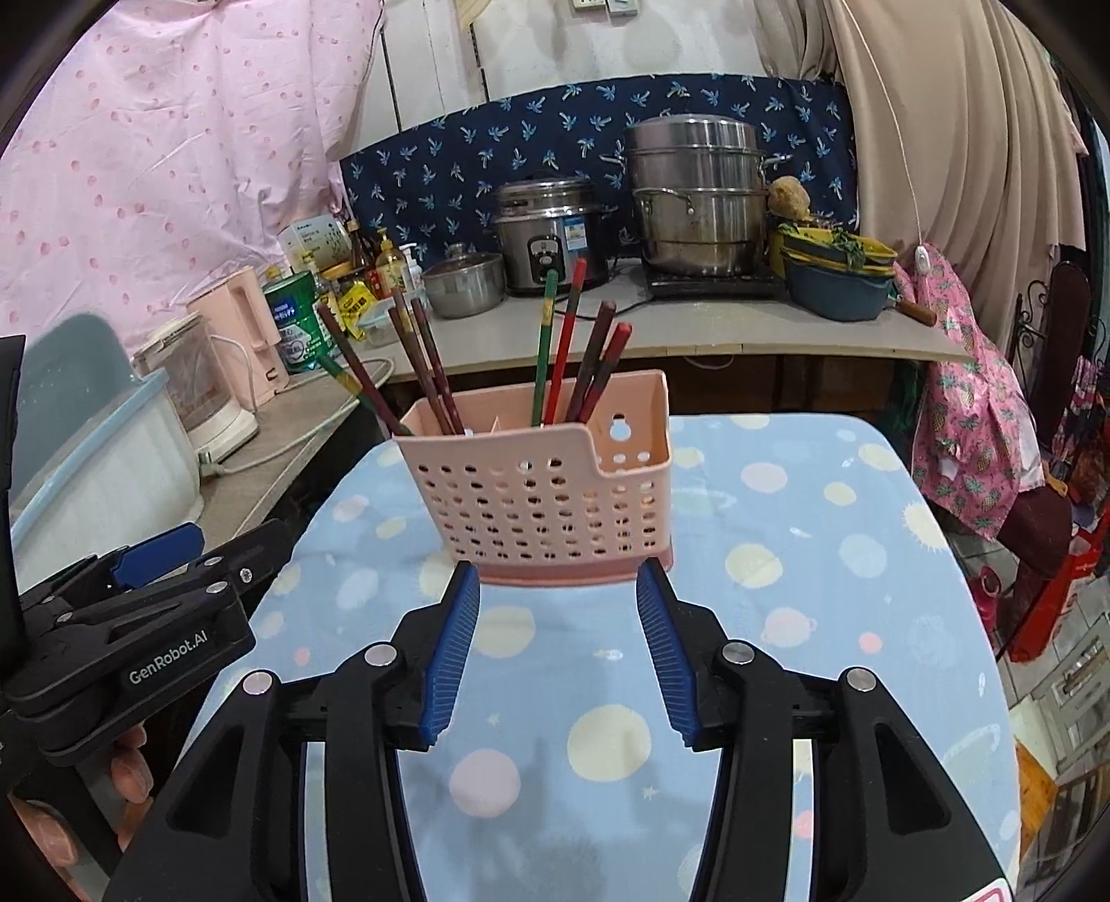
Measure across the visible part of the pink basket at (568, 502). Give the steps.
Actual size ≈ 15.8 cm
Opposite edges: (528, 384), (550, 585)
Size in pixels = √((550 - 528)² + (585 - 384)²) = 202 px
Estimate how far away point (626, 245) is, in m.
1.067
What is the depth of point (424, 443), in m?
0.271
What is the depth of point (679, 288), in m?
0.745
